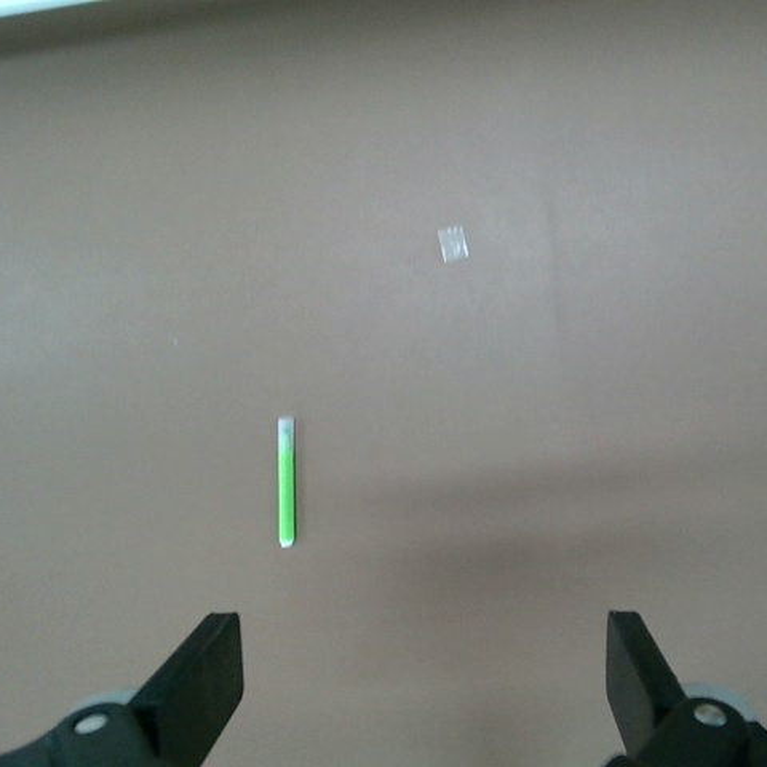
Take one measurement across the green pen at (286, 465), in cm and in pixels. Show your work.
Real span ≈ 13.7 cm
Edges: (286, 416), (286, 547)
Apparent span = 547 - 416 = 131 px
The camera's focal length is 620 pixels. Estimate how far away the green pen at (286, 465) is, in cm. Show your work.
Depth = focal length × real span / apparent span = 620 × 13.7 / 131 = 64.8 cm
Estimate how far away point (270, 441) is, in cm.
63.6
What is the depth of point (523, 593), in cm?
62.2
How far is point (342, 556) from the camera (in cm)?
63.9
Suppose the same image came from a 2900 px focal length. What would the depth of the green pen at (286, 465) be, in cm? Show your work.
Depth = focal length × real span / apparent span = 2900 × 13.7 / 131 = 303.3 cm
